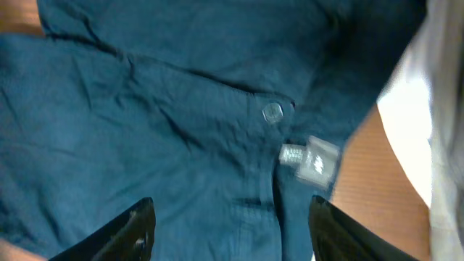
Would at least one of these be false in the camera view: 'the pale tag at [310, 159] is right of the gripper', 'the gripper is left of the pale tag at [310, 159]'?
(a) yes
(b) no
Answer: (b) no
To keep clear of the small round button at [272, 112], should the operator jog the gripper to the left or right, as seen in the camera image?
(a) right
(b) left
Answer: (b) left
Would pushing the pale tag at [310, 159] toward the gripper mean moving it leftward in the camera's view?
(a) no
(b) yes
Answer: (b) yes
